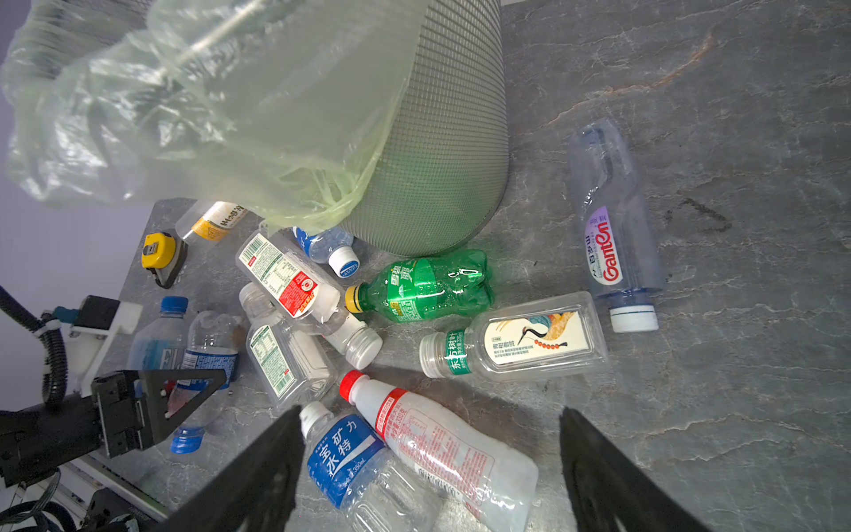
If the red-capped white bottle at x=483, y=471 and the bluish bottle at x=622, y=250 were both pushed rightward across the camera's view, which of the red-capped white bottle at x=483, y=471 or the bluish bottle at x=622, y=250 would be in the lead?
the bluish bottle

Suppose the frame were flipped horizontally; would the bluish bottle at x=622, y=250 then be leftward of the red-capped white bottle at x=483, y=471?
yes

